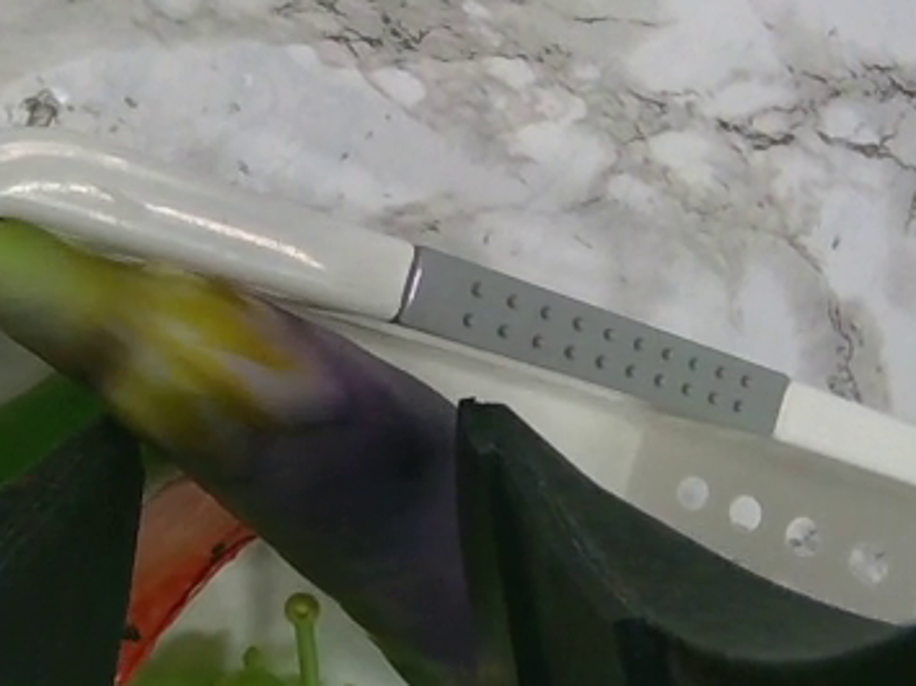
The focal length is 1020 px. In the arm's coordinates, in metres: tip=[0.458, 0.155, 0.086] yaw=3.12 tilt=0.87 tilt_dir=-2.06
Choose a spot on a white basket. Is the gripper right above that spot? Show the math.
White basket: at (842, 506)
Where the gripper would land: (307, 427)
Gap right in the picture ≈ 0.127 m
Gap up in the picture ≈ -0.035 m
Picture right, in the arm's axes = (cos(yaw), sin(yaw)) = (cos(3.12), sin(3.12)) = (-1.000, 0.022)
Picture up, in the arm's axes = (-sin(yaw), cos(yaw)) = (-0.022, -1.000)
Move = gap right × picture right + gap up × picture up = 0.127 × (-1.000, 0.022) + (-0.035) × (-0.022, -1.000) = (-0.126, 0.038) m
New position = tip + move = (0.458, 0.155) + (-0.126, 0.038) = (0.332, 0.193) m
Length of the move = √((-0.126)² + 0.038²) = 0.132 m
Lined up (within 0.02 m)? 0.132 ≥ 0.02, so no
